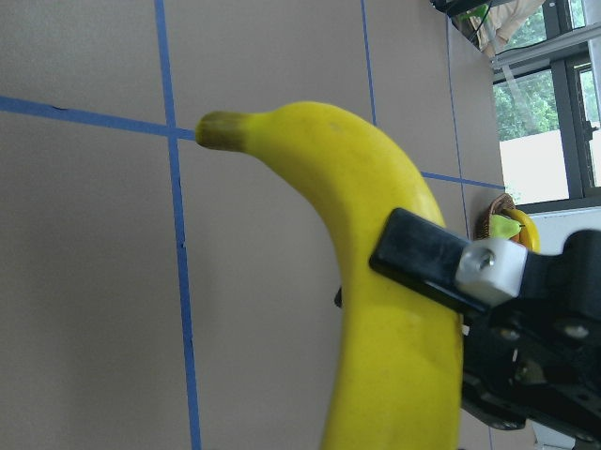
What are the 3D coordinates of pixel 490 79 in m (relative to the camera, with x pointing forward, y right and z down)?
(1.330, 0.581, -0.452)

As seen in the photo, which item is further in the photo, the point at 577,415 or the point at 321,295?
the point at 321,295

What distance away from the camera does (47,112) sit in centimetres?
31.4

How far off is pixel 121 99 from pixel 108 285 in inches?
6.00

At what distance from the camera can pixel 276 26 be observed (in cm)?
53.1

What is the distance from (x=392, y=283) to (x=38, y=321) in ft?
0.857

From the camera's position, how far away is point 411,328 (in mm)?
141

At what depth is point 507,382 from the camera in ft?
0.563

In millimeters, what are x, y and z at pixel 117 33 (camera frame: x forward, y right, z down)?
(363, -152, -162)

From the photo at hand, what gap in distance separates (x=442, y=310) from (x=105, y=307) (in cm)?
27.4

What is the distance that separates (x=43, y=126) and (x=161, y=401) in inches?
9.20

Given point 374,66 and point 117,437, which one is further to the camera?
point 374,66

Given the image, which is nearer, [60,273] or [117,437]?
[60,273]

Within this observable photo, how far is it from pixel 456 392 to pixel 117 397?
0.280 metres

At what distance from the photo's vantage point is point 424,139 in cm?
86.9

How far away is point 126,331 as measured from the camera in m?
0.344

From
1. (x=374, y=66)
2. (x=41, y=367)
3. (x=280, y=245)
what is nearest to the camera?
(x=41, y=367)

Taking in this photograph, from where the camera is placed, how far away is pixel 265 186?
488 mm

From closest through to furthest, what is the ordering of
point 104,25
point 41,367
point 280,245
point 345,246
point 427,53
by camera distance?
point 345,246 < point 41,367 < point 104,25 < point 280,245 < point 427,53

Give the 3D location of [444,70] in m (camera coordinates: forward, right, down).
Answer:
(1.008, 0.334, -0.362)

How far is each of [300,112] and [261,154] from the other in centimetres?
2.5

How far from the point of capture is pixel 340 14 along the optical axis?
2.155 ft

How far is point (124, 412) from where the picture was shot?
33.6cm
